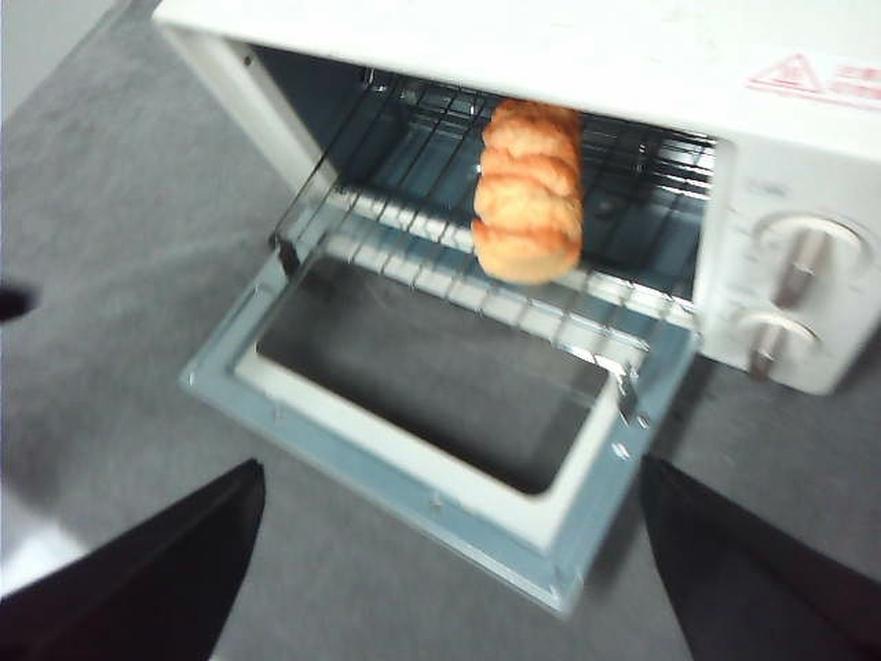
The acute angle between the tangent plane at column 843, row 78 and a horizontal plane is 1°.
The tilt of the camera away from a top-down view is 31°.
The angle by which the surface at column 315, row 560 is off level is 0°.
